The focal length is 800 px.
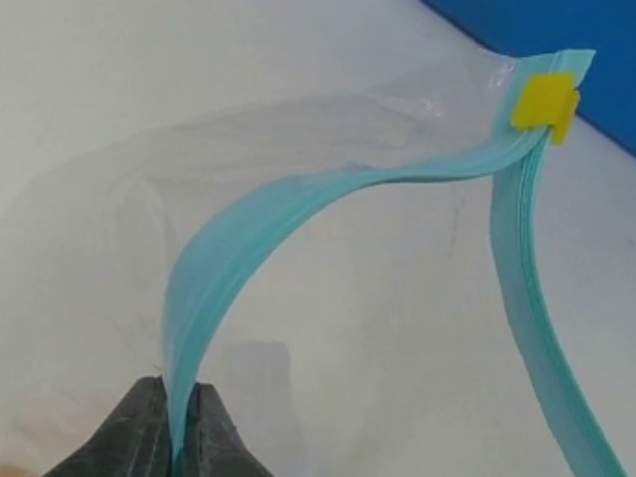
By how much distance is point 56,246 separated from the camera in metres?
0.390

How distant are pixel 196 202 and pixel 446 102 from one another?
19.3 cm

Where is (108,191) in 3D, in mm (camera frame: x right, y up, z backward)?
(-111, 25, -415)

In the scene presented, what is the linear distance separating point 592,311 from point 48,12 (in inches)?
14.38

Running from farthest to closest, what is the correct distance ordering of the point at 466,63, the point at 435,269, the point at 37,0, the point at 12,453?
the point at 466,63, the point at 37,0, the point at 435,269, the point at 12,453

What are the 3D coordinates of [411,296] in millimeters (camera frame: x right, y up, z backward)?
(48, -31, -433)

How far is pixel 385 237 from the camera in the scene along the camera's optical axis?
444mm

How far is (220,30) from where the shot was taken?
1.689 feet

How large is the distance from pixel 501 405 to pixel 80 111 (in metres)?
0.279

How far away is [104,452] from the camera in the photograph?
10.1 centimetres

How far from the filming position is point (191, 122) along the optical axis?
46.5 cm

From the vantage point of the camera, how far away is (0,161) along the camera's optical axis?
0.414m

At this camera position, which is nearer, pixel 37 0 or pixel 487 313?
pixel 487 313

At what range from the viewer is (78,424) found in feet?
1.132

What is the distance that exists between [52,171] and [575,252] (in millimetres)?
307

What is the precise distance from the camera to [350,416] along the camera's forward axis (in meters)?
0.390

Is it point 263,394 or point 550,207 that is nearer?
point 263,394

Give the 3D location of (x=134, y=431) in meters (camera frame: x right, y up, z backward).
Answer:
(-0.026, -0.027, -0.110)

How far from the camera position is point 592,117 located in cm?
56.3

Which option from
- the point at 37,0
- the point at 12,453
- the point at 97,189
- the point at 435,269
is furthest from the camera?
the point at 37,0

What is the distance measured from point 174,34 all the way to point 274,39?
65 mm

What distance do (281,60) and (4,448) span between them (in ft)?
0.971

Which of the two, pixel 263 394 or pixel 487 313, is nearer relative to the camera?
pixel 263 394
